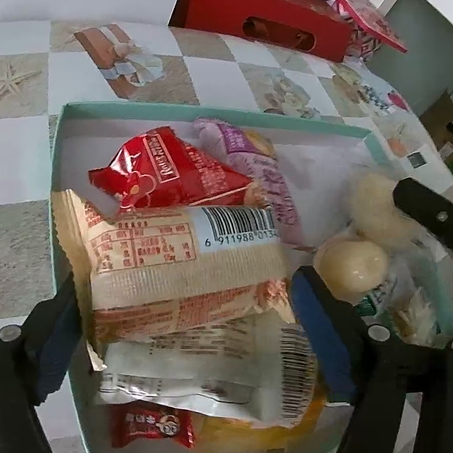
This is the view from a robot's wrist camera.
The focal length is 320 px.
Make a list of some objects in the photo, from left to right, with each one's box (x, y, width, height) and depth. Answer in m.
1. red snack package: [89, 126, 174, 85]; 0.149 m
2. white snack package: [99, 312, 218, 115]; 0.111 m
3. red snack package: [111, 401, 84, 47]; 0.113 m
4. purple snack package: [193, 118, 112, 129]; 0.187 m

